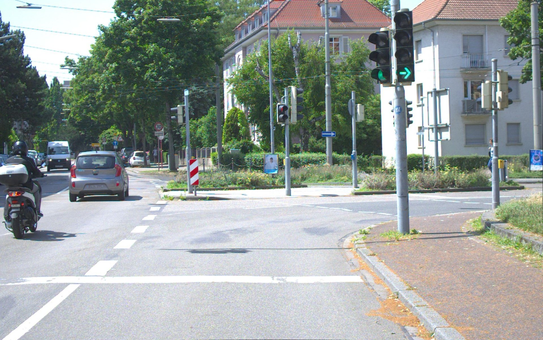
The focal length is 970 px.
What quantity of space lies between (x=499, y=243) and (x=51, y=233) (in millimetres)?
7852

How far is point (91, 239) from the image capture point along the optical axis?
1570 cm

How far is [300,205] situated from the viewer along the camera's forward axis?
2434 cm

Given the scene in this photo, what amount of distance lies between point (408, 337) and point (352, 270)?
4.11 meters

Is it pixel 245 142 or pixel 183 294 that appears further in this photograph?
pixel 245 142

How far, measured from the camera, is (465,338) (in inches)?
285

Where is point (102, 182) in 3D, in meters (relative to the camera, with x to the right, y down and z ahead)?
(-4.77, 0.47, 27.65)

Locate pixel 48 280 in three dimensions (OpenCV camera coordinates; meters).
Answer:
(-2.48, 1.26, 10.86)

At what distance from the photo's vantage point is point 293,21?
77792 mm

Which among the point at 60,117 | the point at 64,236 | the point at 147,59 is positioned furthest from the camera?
the point at 60,117

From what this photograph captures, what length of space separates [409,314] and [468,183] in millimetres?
24285

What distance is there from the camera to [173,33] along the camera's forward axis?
211ft

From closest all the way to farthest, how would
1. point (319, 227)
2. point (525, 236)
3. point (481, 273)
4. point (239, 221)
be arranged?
point (481, 273) → point (525, 236) → point (319, 227) → point (239, 221)

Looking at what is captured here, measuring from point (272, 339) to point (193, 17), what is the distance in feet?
186

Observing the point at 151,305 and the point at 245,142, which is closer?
the point at 151,305

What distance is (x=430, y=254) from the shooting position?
1247 cm

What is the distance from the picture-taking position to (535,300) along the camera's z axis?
8.88 m

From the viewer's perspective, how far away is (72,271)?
38.6ft

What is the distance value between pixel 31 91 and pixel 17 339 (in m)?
70.9

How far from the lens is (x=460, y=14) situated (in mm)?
62351

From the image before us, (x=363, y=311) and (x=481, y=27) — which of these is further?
(x=481, y=27)

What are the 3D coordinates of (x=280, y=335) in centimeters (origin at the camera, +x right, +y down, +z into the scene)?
(9, 136, 787)

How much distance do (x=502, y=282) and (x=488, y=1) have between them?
2275 inches
